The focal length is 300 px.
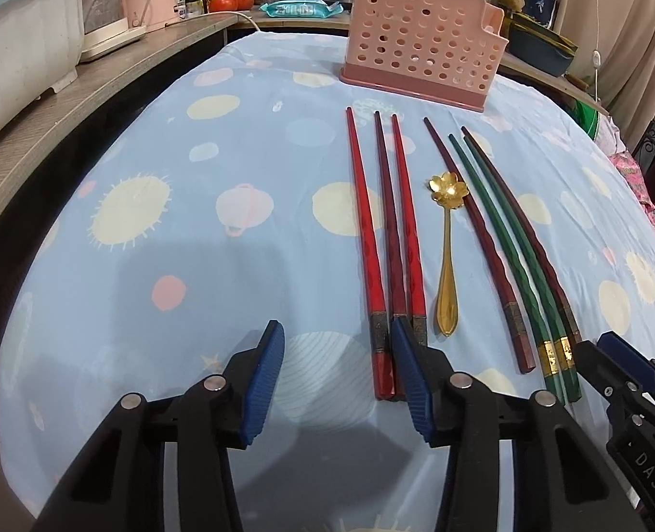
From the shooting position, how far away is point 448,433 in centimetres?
6.4

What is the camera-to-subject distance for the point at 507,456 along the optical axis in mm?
97

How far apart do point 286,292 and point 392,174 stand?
0.381ft

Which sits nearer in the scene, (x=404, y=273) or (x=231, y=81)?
(x=404, y=273)

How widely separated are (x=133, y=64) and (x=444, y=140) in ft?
1.209

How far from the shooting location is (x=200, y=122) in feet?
0.727

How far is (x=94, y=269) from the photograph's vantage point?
0.447 ft

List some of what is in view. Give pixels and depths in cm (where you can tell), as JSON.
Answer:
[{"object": "counter", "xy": [22, 138]}, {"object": "gold spoon", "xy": [447, 249], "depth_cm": 16.5}, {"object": "pink holder", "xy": [419, 61], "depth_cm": 25.6}]

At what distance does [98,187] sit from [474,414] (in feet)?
0.856

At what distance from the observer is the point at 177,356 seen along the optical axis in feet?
0.387

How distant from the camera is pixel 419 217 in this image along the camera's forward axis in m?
0.177

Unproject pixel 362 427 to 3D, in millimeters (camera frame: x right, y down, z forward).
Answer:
(14, 67, 108)

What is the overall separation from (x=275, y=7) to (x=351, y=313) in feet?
2.449

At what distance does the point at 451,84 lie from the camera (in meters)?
0.273

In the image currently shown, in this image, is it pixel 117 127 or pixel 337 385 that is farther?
pixel 117 127

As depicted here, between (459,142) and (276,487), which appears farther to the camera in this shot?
(459,142)

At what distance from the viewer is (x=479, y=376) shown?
122 millimetres

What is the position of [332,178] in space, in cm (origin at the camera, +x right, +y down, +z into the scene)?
(0.3, -5.7, 19.0)
